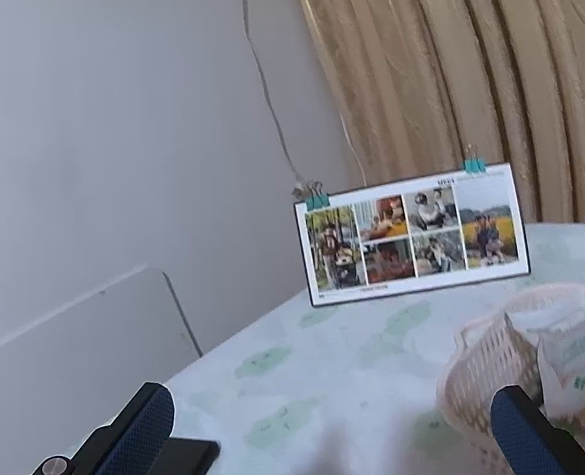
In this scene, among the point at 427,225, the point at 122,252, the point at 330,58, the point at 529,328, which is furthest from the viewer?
the point at 330,58

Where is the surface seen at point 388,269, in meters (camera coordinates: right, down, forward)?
(0.121, 0.040, 0.465)

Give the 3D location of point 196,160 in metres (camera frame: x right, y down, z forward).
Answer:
(-0.246, -0.199, 0.931)

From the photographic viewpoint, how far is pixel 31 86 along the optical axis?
66.0 centimetres

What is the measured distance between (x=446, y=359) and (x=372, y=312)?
13.9 cm

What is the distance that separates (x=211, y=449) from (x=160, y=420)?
8.51 inches

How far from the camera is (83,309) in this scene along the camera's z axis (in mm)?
726

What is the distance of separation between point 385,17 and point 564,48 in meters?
0.529

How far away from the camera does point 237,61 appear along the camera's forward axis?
100.6 cm

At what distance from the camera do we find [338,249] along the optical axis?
489mm

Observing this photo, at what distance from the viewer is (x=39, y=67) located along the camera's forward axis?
668 mm

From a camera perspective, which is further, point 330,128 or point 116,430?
point 330,128

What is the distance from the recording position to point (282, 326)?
46.8 centimetres

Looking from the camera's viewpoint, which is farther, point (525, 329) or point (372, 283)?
point (372, 283)

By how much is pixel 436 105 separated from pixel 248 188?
0.550 m

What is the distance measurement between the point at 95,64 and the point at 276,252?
71.2 cm

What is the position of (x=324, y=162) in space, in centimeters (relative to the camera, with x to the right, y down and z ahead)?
(9.8, -24.2, 118.9)

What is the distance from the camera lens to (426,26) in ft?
2.800

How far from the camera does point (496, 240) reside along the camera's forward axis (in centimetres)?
41.4

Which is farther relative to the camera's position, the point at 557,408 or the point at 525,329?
the point at 525,329

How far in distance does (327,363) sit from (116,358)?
2.014ft

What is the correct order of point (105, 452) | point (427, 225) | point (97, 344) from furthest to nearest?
point (97, 344)
point (427, 225)
point (105, 452)

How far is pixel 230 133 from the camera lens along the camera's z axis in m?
0.992
